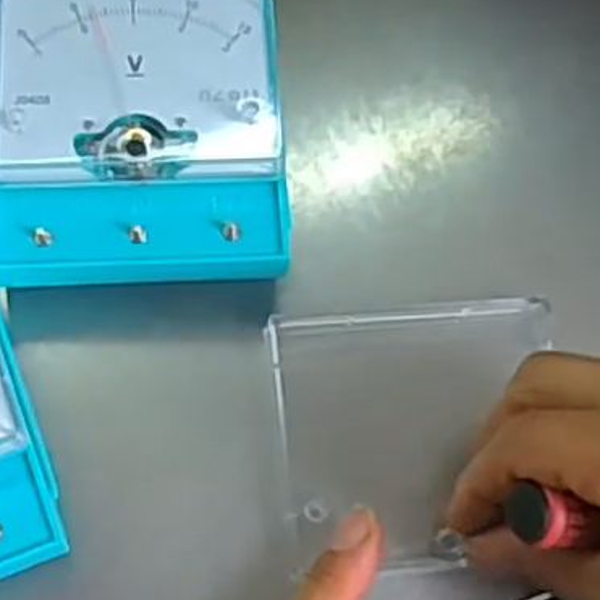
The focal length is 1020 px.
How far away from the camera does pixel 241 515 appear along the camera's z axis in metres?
0.323

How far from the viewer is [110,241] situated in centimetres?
32.4

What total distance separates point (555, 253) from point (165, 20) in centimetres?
16.4

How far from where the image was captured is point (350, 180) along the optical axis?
37.3 centimetres

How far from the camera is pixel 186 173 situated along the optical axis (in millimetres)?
335

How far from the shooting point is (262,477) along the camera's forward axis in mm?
328

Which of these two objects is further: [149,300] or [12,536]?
[149,300]

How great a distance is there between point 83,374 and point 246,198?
0.080 m

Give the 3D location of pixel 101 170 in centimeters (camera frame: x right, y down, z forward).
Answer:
(-6.6, -4.3, 33.1)

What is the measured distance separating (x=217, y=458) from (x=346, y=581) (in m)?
0.058

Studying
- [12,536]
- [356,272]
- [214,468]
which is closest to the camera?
[12,536]

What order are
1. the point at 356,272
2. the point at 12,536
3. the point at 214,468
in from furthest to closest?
the point at 356,272, the point at 214,468, the point at 12,536

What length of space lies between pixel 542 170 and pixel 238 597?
0.626ft

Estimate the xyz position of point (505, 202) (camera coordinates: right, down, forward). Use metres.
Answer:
(0.076, -0.036, 0.382)

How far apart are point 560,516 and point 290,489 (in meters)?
0.091

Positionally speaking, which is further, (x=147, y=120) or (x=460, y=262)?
(x=460, y=262)

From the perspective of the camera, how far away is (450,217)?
377 millimetres

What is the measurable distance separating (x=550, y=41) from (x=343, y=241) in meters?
0.125

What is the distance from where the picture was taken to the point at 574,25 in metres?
0.412

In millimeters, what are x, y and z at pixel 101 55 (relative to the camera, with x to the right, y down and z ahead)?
(-69, -84, 344)

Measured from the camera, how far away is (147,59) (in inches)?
13.60

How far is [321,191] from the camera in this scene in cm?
37.0

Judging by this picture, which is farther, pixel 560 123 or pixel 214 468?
pixel 560 123
